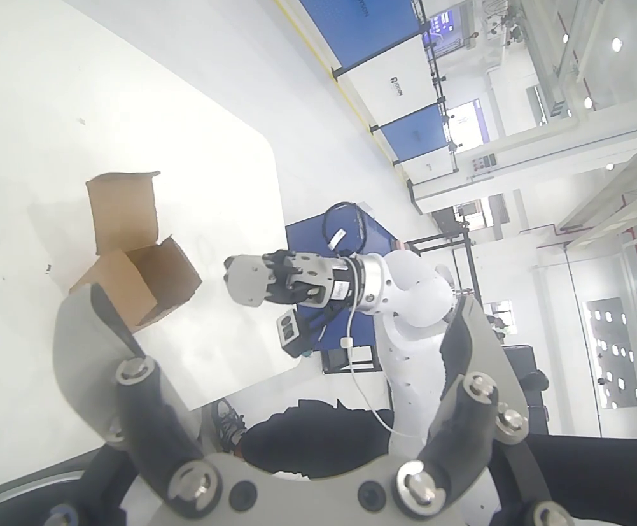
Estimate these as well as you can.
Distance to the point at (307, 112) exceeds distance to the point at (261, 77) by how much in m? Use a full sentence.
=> The depth of the point at (307, 112) exceeds that of the point at (261, 77) by 0.59 m.
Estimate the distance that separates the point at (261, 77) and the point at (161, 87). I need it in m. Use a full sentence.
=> Going straight from the point at (261, 77) to the point at (161, 87) covers 2.18 m.
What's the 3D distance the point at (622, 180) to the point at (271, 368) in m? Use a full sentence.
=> The straight-line distance between the point at (622, 180) and the point at (271, 368) is 7.45 m.
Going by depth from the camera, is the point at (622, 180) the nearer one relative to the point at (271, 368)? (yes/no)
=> No
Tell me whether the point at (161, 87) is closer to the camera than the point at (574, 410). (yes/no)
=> Yes
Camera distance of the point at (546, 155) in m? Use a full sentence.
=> The point at (546, 155) has a depth from the camera of 5.06 m.
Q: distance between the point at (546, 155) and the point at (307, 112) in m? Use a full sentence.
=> As the crow flies, the point at (546, 155) to the point at (307, 112) is 4.41 m.
